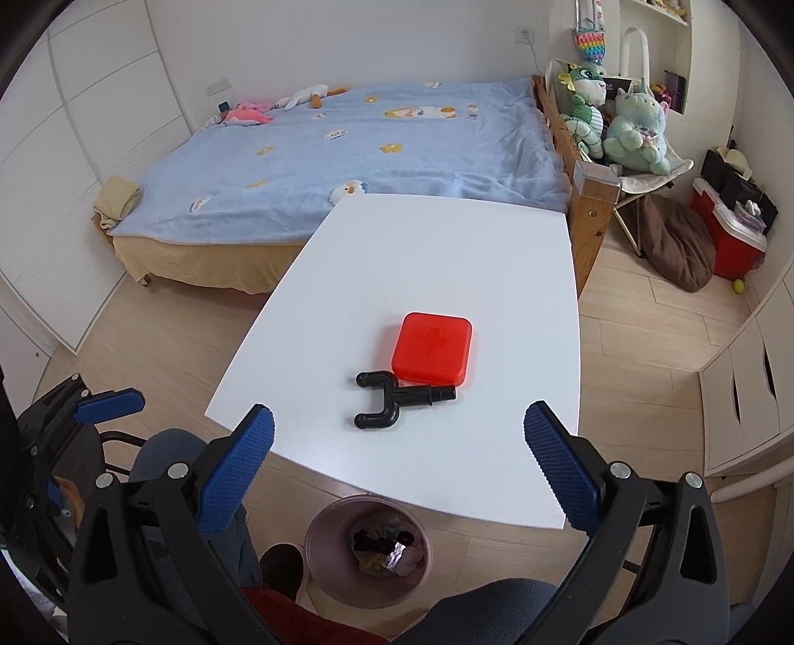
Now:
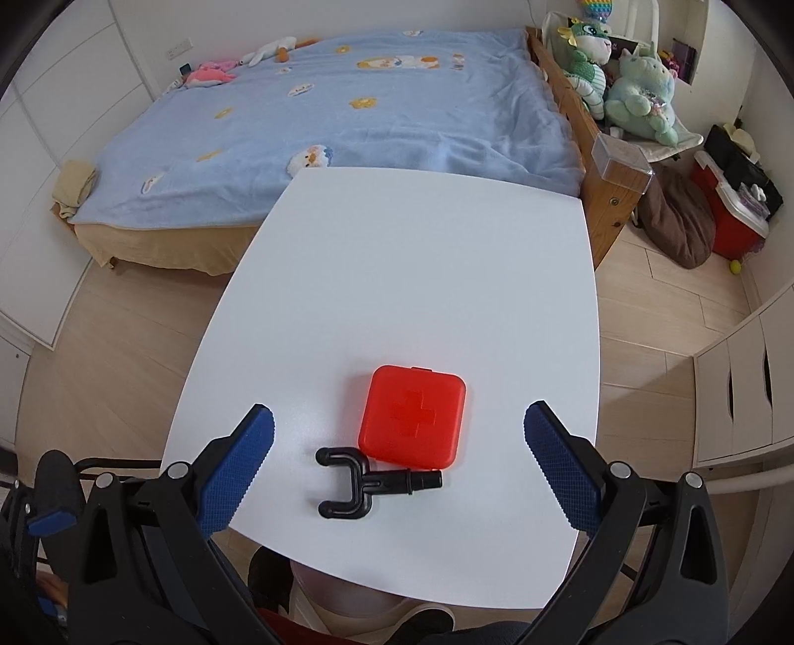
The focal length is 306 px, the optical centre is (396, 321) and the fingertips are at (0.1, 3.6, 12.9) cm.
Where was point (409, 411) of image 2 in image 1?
[431, 339]
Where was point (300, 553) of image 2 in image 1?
[339, 468]
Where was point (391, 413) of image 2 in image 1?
[417, 341]
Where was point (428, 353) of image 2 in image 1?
[444, 311]
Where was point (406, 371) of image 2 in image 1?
[428, 316]
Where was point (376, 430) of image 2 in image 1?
[405, 354]
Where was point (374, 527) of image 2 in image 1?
[402, 436]
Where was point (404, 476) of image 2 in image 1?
[426, 390]
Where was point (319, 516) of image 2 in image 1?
[355, 429]
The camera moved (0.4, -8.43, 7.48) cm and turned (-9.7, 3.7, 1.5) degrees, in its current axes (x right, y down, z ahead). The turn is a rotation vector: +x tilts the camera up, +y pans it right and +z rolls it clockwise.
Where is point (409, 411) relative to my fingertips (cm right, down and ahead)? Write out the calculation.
In image 1: (431, 339)
Lens distortion: small
With the camera's turn undone = (431, 339) rotated by (9.7, -3.7, -1.5) degrees = (411, 286)
Shift in y = 286 - 411 = -125 px
Pixels from centre = 286 - 321 = -35 px
Depth = (focal length * move down - pixels from centre * move ahead) / shift = (306 * (-8.43) - (-35) * 7.48) / (-125) = (-2579.58 - (-261.8)) / (-125) = -2317.78 / (-125) = 18.5 cm
Right of the camera ~ 0.8 cm
Down from the camera ~ 5.7 cm
Offset = (right, down, depth) - fingertips = (0.8, 5.7, 18.5) - (0.1, 3.6, 12.9) = (0.7, 2.1, 5.6) cm
Between the fingers? no
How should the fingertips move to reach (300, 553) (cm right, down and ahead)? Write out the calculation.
In image 1: (339, 468)
Lens distortion: too large to triangulate
Depth by eye ~ 16.3 cm
Right of the camera ~ -6.9 cm
Down from the camera ~ 16.6 cm
Offset = (right, down, depth) - fingertips = (-6.9, 16.6, 16.3) - (0.1, 3.6, 12.9) = (-7.0, 13.0, 3.4) cm
Between the fingers? no
